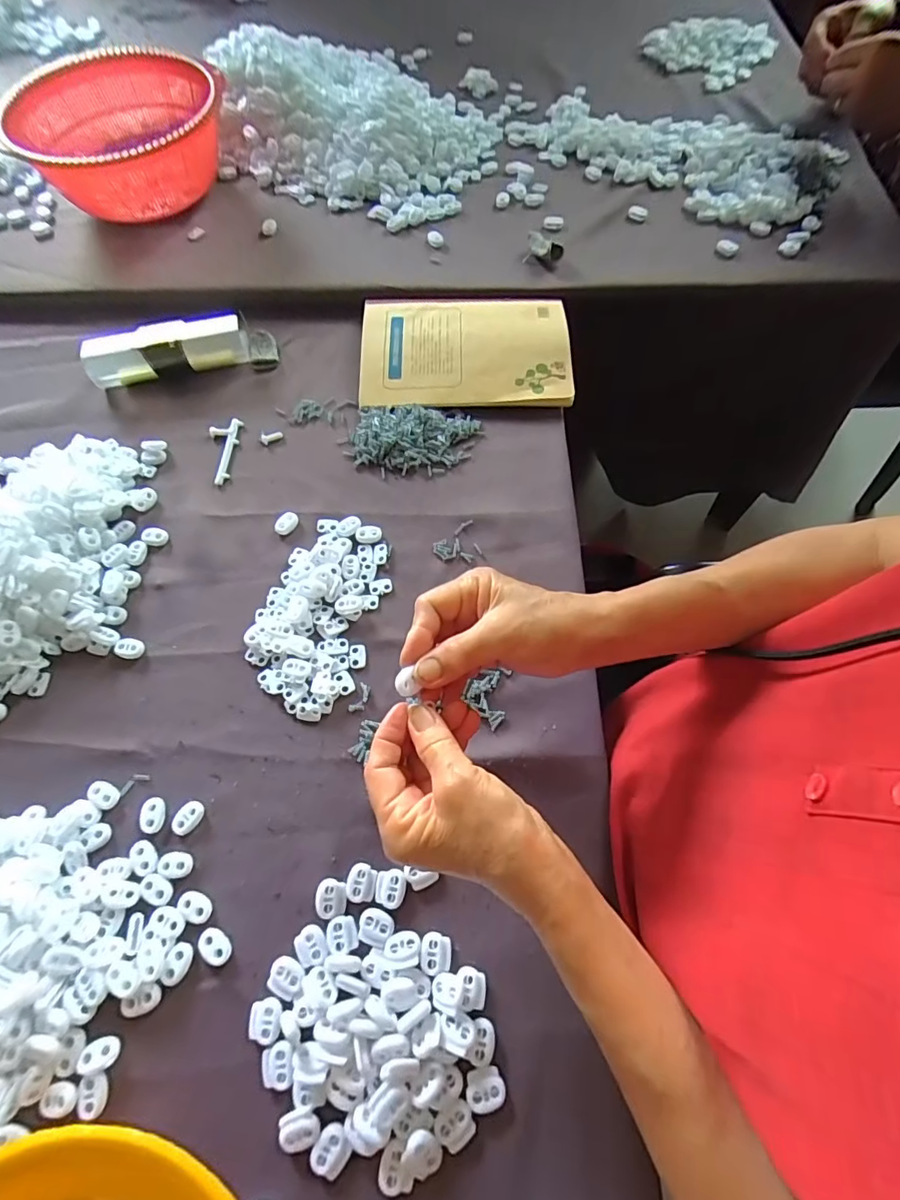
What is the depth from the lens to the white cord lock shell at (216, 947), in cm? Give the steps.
Opposite edges: (214, 927), (214, 968)
Real span across the line of sight ≈ 2.6 cm
Span in the image = 968 - 927 = 41 px
Focal length ≈ 510 px
Depth = focal length · real span / span in the image = 510 · 2.6 / 41 = 32.3 cm
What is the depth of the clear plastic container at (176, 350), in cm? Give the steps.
Opposite edges: (81, 364), (274, 338)
Real span across the line of sight ≈ 19.6 cm
Span in the image = √((274 - 81)² + (364 - 338)²) = 195 px
Depth = focal length · real span / span in the image = 510 · 19.6 / 195 = 51.3 cm
